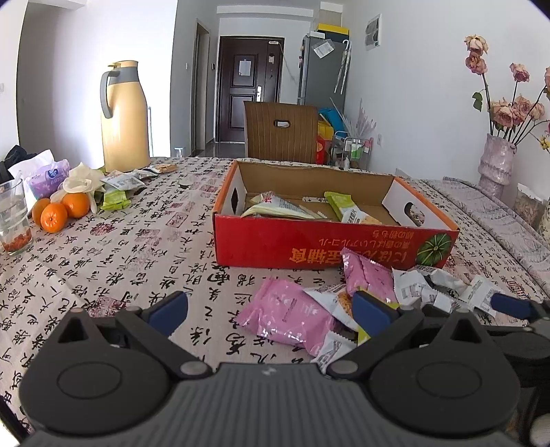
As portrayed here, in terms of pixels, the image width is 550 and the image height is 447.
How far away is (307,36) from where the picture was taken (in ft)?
7.825

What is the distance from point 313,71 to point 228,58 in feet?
7.208

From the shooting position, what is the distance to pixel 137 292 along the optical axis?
24.8cm

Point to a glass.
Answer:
[14,220]

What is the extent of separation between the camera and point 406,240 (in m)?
0.285

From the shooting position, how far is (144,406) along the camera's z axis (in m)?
0.041

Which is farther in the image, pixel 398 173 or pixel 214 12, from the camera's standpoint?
pixel 214 12

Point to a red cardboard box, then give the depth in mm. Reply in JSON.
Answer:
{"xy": [309, 241], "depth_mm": 282}

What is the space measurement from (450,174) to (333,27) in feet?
8.743

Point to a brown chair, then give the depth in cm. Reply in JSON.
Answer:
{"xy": [280, 131], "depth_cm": 121.3}

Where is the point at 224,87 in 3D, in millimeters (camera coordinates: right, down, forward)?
(-845, -2618, 4156)

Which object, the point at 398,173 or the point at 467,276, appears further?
the point at 398,173

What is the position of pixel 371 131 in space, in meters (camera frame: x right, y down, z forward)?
(0.884, -0.863, 2.004)

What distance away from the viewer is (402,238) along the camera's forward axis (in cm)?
28.4

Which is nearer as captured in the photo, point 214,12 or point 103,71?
point 103,71

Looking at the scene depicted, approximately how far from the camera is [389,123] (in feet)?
5.432

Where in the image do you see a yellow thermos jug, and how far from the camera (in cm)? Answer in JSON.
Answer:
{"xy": [124, 117], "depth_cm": 53.6}

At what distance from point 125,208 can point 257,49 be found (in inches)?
184.13

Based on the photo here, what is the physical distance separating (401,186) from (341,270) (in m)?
0.253

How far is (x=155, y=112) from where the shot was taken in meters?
2.397

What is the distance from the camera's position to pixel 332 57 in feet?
8.163
